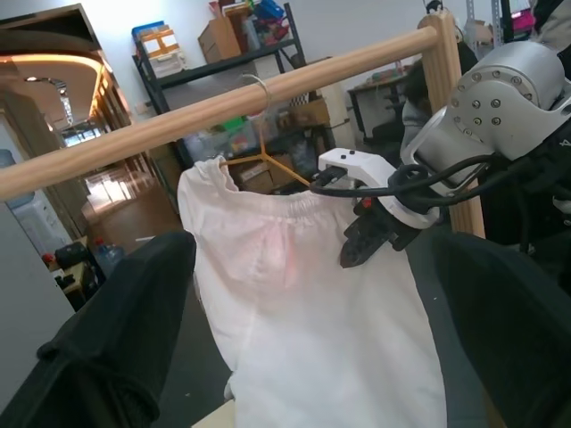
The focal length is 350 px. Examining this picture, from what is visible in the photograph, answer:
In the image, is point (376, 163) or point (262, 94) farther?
point (262, 94)

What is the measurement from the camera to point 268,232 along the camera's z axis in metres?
0.376

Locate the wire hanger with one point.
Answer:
(264,158)

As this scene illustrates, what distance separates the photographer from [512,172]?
0.245 meters

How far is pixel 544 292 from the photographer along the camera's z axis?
0.212ft

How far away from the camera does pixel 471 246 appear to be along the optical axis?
0.084 metres

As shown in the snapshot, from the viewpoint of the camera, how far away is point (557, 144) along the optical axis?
0.230 meters

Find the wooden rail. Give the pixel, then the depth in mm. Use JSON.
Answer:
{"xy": [224, 102], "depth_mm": 407}

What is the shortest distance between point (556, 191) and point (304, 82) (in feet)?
0.957

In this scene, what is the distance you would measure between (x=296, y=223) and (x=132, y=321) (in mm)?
307

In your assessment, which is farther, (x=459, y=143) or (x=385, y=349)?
(x=385, y=349)

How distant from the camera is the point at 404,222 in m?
0.292

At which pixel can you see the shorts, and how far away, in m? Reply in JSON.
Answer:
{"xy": [304, 295], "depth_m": 0.388}

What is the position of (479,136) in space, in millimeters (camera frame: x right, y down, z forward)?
(145, -59, 262)

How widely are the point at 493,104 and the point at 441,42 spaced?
0.962 feet

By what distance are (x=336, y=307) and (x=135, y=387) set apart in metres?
0.334

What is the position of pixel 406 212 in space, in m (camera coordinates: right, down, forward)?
(0.098, -0.002, 0.285)

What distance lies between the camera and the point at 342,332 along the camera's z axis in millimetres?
381

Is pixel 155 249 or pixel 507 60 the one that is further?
pixel 507 60

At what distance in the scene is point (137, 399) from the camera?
2.65 inches
